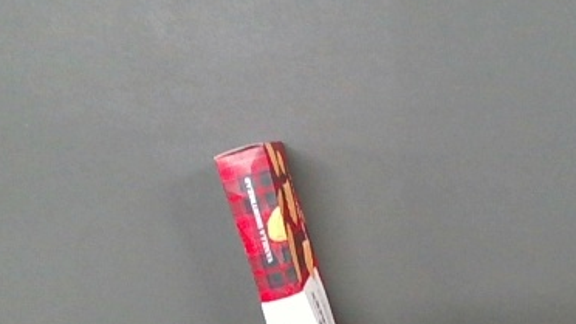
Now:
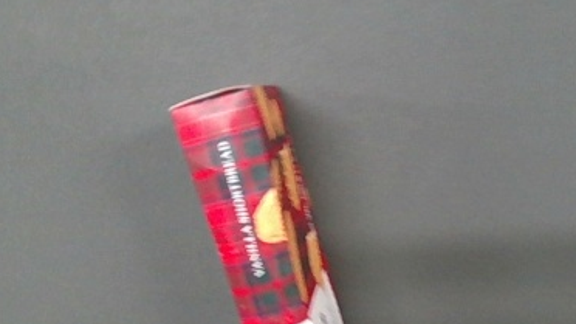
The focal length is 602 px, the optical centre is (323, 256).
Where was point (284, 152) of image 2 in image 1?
[286, 185]
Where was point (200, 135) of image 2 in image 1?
[233, 174]
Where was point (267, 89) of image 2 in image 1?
[274, 144]
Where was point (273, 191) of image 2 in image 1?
[278, 208]
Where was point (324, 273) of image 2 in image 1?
[315, 269]
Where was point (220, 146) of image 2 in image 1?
[245, 180]
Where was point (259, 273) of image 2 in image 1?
[270, 260]
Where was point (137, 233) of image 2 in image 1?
[184, 244]
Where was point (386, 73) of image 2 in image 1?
[354, 131]
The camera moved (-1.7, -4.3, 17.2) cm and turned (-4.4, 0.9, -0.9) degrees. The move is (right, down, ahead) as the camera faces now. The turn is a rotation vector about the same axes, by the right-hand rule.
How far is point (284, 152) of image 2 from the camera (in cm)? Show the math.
Match in image 1: (286, 185)
Lens distortion: small
Corrected for the turn = (286, 185) rotated by (4.4, -0.9, 0.9) degrees = (277, 137)
Shift in y = 137 - 152 = -15 px
Pixels from centre = 137 - 256 = -119 px
Depth = (focal length * move down - pixels from centre * move ahead) / shift = (602 * (-4.3) - (-119) * 17.2) / (-15) = (-2588.6 - (-2046.8)) / (-15) = -541.8 / (-15) = 36.1 cm
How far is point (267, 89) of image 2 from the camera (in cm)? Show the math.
Match in image 1: (274, 144)
Lens distortion: small
Corrected for the turn = (274, 144) rotated by (4.4, -0.9, 0.9) degrees = (266, 94)
Shift in y = 94 - 89 = 5 px, too small to triangulate
Depth by eye ≈ 35.7 cm
